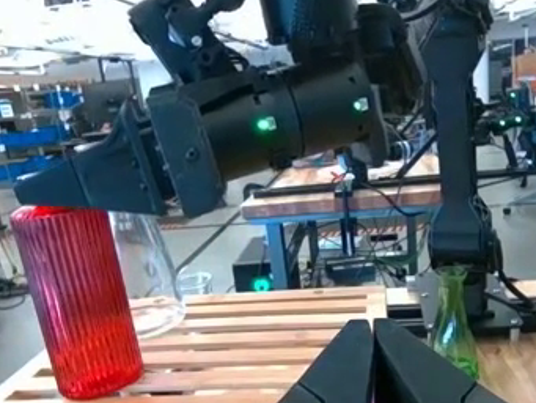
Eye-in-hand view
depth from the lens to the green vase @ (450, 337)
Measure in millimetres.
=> I'd estimate 582 millimetres.
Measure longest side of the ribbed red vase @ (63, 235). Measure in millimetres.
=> I'd guess 115 millimetres.
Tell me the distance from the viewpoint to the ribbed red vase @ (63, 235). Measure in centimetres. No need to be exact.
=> Depth: 29 centimetres.
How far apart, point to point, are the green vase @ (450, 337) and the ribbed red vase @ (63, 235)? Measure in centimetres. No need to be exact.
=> Straight line: 43 centimetres.
